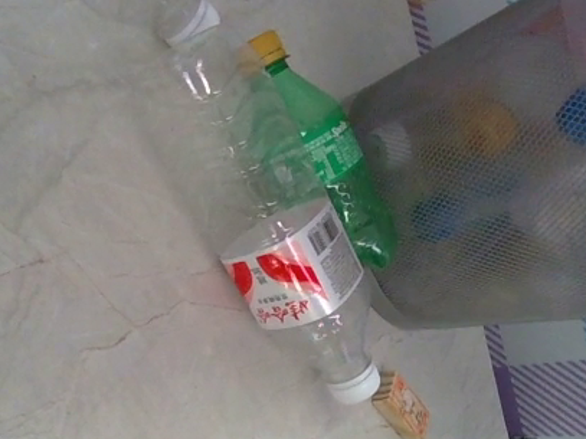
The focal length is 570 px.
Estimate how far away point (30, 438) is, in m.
0.237
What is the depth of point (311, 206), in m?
0.309
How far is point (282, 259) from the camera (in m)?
0.297
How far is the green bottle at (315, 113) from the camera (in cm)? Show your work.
Physical size ≈ 15.7 cm
Endpoints: (272, 31), (391, 260)
Apparent size = sqrt((391 - 272)^2 + (260 - 31)^2) = 258 px
Distance = focal length * physical size / apparent size = 570 * 15.7 / 258 = 34.7 cm
